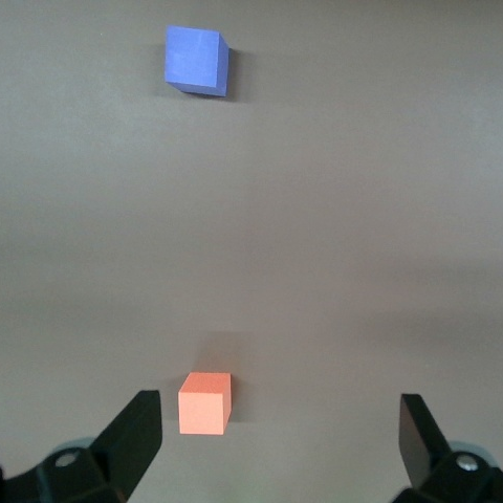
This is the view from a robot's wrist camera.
Question: How far does the small matte sky-blue cube @ x=197, y=52 sit from the gripper fingertips?
Answer: 42.3 cm

Question: Please report the left/right offset of the orange block @ x=204, y=395 from the gripper.
Answer: left by 12.9 cm

Question: The orange block @ x=204, y=395 — how far ahead of the fingertips along the approach axis?
Answer: 36.4 cm

